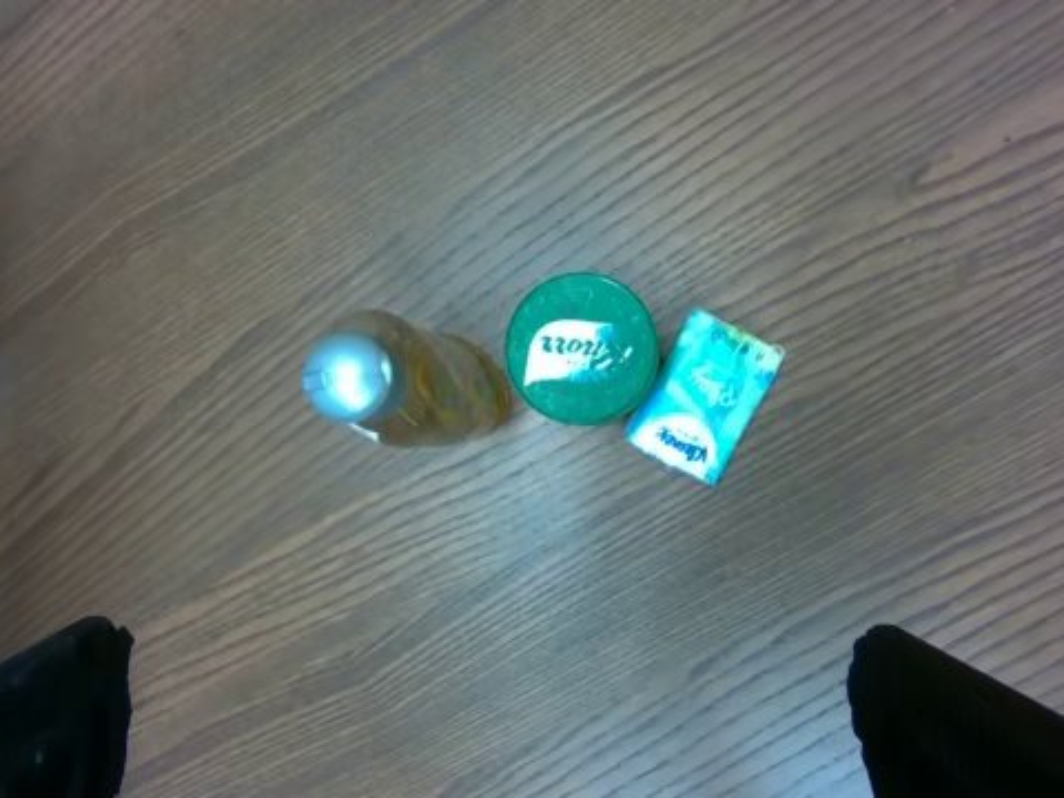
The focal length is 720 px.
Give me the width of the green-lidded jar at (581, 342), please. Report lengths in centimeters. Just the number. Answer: 6.3
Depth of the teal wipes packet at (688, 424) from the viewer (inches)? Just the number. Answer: 13.9
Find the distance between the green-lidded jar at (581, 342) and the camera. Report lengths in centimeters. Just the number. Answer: 29.9
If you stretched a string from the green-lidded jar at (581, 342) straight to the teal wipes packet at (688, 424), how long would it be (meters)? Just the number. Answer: 0.086
